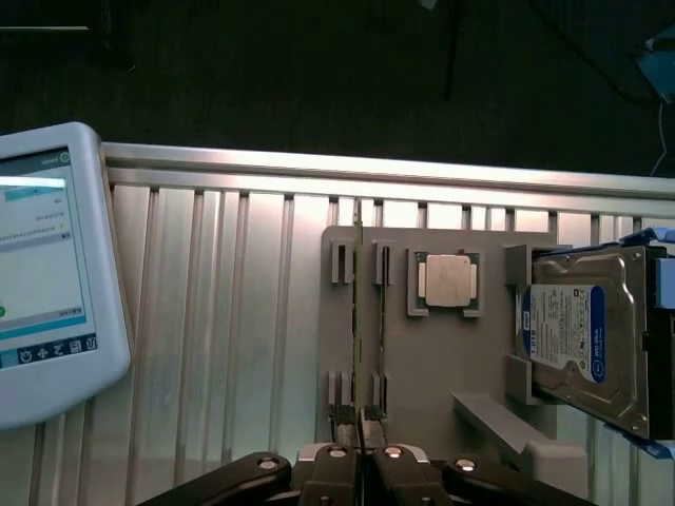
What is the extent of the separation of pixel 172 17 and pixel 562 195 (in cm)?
131.1

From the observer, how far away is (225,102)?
4.056 ft

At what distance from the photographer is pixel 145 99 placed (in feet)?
4.021

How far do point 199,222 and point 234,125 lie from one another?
0.955m

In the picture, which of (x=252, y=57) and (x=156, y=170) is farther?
(x=252, y=57)

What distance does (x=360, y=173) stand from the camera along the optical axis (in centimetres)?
37.2

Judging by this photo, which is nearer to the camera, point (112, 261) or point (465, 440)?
point (112, 261)

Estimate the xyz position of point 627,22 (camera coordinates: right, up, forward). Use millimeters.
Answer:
(949, 770, 1343)

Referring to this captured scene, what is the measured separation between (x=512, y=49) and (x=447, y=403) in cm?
131.4

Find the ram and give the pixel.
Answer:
[359,316]

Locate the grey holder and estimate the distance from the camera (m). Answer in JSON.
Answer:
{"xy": [394, 348], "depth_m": 0.352}

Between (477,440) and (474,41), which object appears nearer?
(477,440)

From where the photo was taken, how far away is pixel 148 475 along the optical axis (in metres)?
0.349

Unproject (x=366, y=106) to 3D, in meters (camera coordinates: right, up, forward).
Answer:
(0.091, 0.457, 1.254)

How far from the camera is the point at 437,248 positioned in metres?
0.361

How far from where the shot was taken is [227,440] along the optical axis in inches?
13.90

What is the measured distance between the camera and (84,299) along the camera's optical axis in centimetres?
32.1

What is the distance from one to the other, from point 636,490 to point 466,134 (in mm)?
1076

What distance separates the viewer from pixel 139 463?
1.145 feet
